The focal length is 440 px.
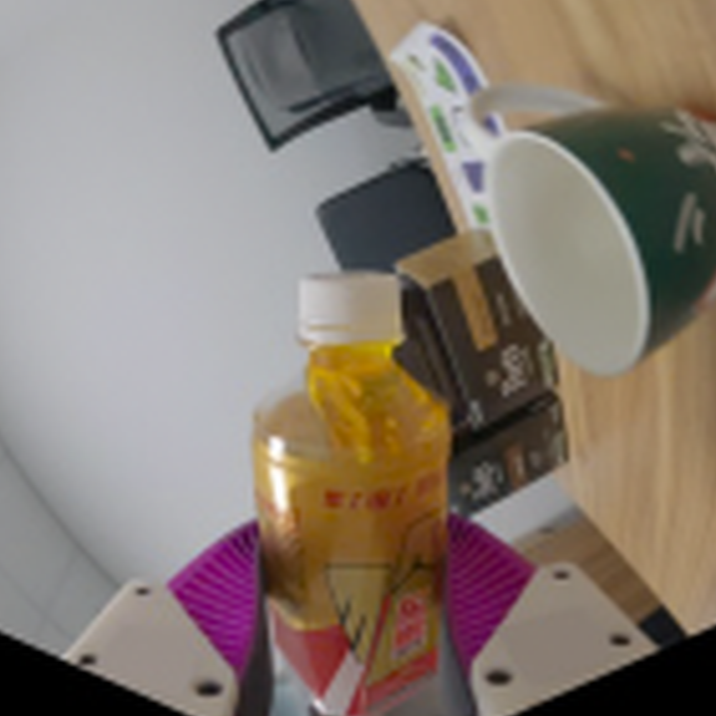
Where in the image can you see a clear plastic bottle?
(352, 484)

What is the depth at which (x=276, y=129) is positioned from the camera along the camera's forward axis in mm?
1056

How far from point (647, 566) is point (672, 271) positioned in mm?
389

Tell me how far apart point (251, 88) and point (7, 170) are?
3.379 feet

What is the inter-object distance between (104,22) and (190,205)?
85.5 centimetres

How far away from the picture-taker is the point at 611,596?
5.209 ft

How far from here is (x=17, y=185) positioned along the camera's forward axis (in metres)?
1.17

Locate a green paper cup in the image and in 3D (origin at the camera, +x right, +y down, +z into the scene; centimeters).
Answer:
(627, 220), at (6.7, -3.3, 9.2)

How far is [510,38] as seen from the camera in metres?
0.21

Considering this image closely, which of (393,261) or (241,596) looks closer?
(241,596)

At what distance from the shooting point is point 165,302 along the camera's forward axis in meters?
1.44

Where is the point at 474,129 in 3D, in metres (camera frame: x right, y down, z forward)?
(0.095, -0.183, 0.315)

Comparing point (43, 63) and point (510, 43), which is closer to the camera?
point (510, 43)

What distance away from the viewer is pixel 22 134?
1.11 m

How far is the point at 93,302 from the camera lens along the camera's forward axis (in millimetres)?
1380

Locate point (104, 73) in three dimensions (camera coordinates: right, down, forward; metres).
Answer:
(-0.901, -0.994, 1.124)

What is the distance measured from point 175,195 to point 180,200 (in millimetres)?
26

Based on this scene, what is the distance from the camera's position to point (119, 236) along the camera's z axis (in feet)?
4.37
